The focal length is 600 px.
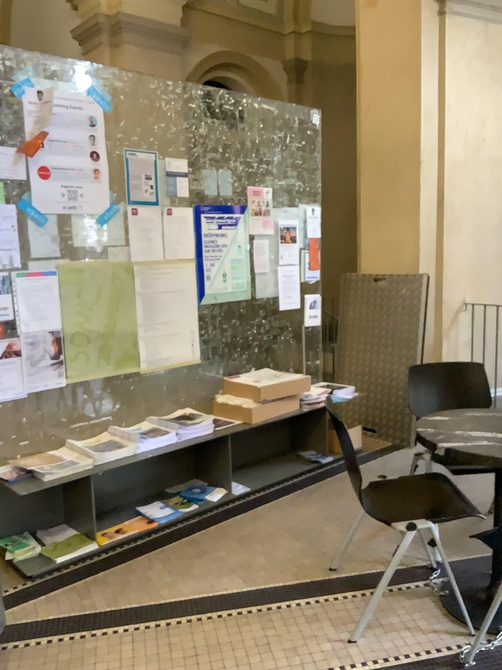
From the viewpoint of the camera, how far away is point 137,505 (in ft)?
10.8

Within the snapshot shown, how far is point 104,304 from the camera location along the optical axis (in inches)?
126

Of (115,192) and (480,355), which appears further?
(480,355)

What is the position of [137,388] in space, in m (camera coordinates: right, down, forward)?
(-0.65, 0.31, 3.42)

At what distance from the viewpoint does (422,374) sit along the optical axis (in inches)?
123

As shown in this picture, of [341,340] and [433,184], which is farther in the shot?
[341,340]

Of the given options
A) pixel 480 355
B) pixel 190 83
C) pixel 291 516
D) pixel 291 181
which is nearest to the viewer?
pixel 291 516

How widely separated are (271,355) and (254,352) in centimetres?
18

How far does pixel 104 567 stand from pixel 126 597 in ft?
0.96

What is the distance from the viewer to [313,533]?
3.00m

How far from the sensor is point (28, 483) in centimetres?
276

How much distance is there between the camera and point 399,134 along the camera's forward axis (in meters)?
4.30

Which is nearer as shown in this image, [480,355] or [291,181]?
[291,181]

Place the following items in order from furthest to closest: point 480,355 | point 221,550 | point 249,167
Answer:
point 480,355
point 249,167
point 221,550

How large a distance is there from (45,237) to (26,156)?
39cm

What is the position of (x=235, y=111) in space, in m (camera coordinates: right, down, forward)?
(-0.10, -1.38, 3.72)

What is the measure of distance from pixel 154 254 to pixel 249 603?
6.20 feet

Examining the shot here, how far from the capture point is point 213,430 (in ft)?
11.0

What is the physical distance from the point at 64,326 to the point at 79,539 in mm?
1052

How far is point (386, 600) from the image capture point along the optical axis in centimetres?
239

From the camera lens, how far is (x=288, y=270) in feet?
13.6

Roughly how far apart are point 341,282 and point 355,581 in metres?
2.71

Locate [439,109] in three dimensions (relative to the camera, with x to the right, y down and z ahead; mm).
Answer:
(1344, -1612, 4259)
